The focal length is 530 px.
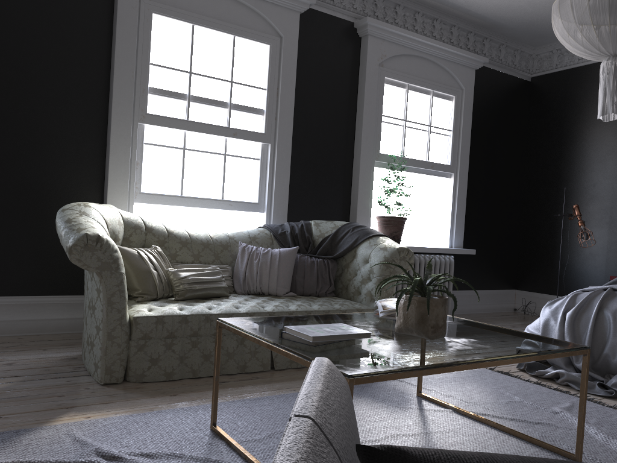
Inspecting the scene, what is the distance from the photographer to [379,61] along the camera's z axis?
625 centimetres

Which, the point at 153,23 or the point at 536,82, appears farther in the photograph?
the point at 536,82

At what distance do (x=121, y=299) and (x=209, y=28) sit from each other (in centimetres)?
304

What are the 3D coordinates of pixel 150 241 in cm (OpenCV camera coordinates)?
(-128, -1, 433)

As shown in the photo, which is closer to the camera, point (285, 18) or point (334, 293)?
point (334, 293)

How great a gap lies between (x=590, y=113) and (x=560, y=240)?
1.77 metres

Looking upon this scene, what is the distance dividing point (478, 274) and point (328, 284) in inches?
142

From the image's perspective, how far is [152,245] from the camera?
4.33 metres

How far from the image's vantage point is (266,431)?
269cm

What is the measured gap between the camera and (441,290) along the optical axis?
8.14ft

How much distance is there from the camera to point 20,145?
174 inches

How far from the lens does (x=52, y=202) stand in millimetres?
4572

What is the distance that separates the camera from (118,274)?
329 centimetres

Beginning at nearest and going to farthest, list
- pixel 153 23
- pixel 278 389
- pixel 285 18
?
pixel 278 389 < pixel 153 23 < pixel 285 18

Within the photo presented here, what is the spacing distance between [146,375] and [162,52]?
119 inches

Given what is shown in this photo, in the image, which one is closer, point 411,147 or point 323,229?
point 323,229

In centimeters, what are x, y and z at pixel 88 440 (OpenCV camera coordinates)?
(-101, 91, 245)

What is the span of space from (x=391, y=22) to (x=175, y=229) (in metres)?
3.82

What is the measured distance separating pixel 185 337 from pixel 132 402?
0.64 metres

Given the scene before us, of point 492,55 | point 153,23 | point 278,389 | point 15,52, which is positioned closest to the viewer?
point 278,389

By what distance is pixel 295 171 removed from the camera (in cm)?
587

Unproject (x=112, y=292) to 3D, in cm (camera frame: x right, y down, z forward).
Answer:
(-120, 31, 328)

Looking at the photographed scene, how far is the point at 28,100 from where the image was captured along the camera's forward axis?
4.43 metres
